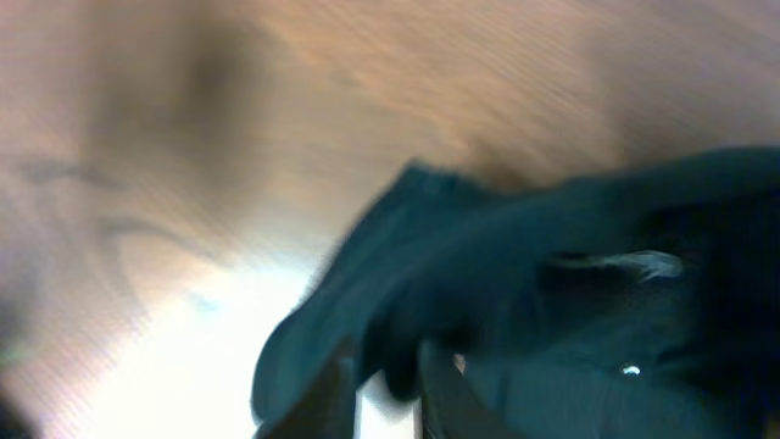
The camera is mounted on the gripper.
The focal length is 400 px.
1. Measure how far the black fabric at (702, 315) is from the gripper's fingertips.
a: 271 millimetres
b: 559 millimetres
a
